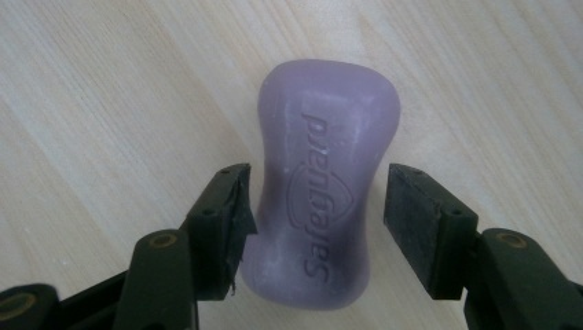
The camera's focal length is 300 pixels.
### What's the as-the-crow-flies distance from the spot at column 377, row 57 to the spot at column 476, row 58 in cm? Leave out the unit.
4.2

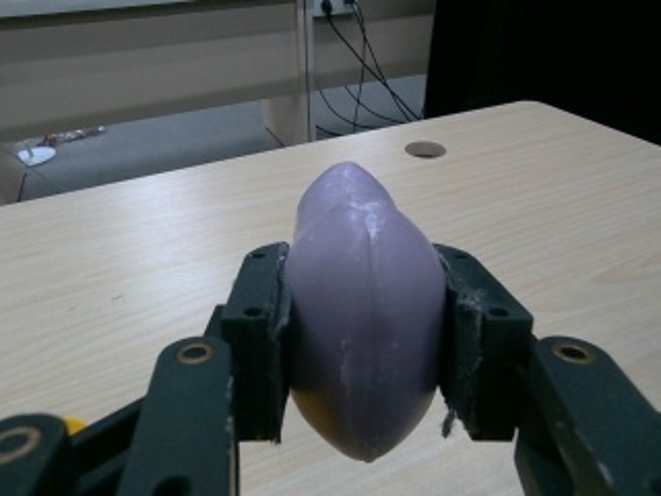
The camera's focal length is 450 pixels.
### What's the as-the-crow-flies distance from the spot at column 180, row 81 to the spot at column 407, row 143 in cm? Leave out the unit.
153.6

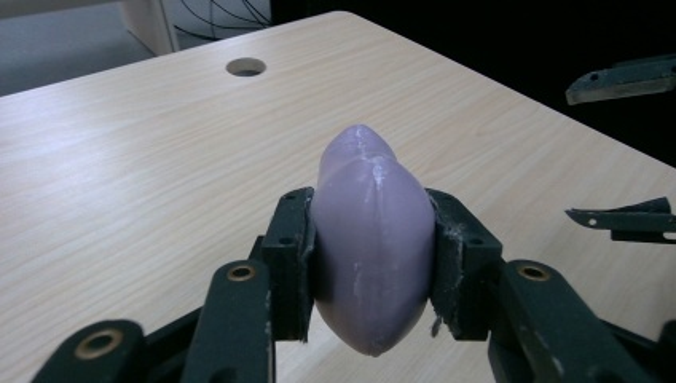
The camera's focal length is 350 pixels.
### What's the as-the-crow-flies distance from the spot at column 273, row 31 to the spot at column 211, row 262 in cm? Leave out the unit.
42.8

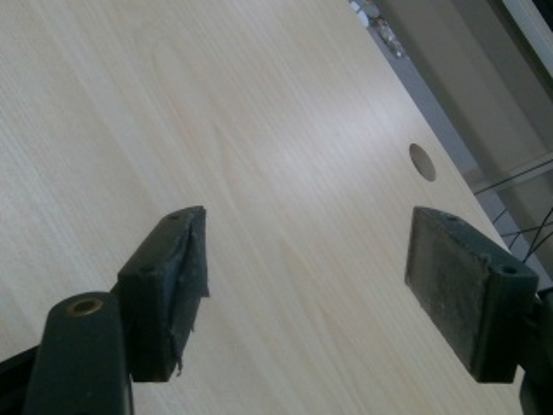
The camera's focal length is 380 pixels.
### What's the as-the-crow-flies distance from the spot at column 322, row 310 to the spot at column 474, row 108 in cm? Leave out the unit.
181.9

